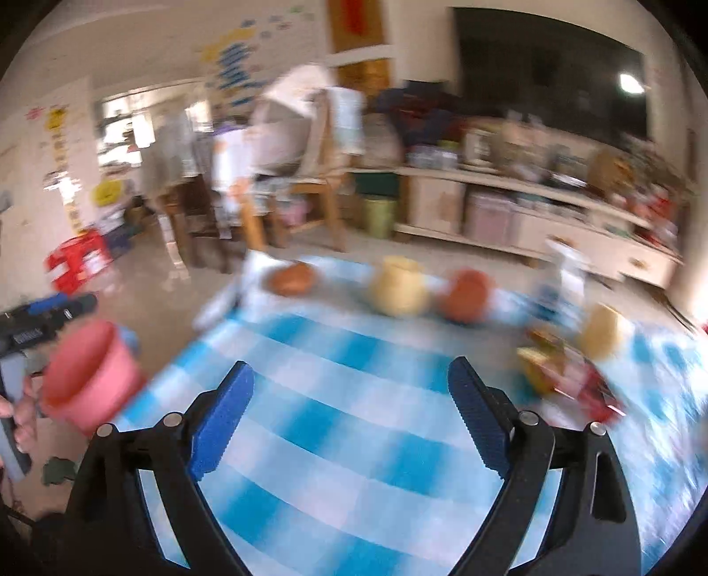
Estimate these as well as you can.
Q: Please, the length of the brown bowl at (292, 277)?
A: 3.3 inches
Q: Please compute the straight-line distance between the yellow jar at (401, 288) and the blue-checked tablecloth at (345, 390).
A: 5.6 inches
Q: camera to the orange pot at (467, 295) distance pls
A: 12.6 inches
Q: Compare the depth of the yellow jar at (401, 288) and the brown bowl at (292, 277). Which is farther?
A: the brown bowl
